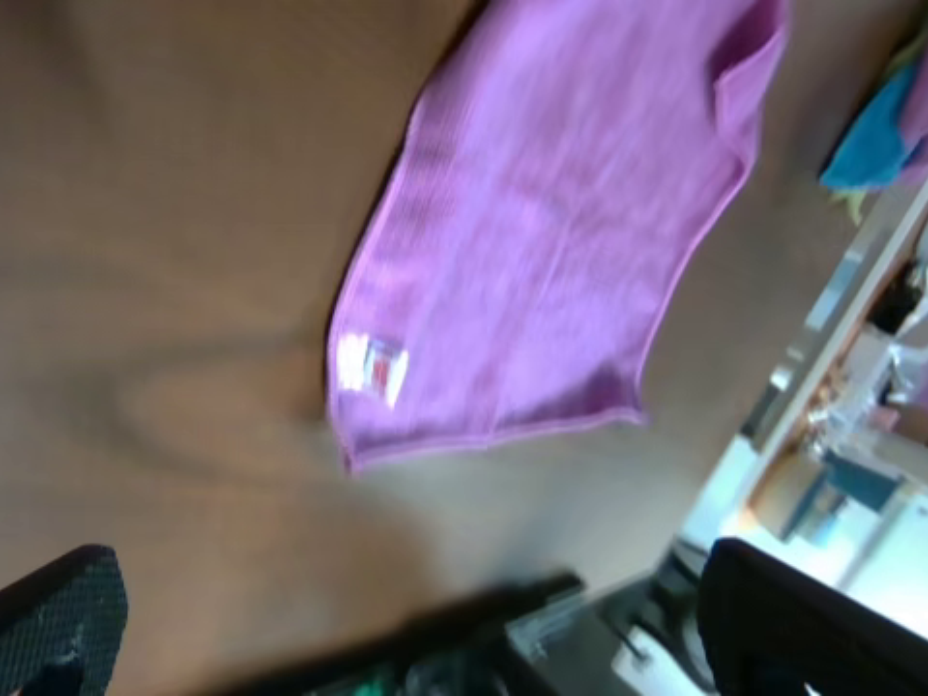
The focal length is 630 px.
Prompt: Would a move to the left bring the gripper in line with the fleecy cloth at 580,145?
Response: no

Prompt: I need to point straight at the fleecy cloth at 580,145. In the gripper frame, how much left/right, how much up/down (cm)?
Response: 8.9 centimetres to the right, then 2.6 centimetres up

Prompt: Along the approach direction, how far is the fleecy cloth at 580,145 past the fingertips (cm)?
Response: 25.2 centimetres

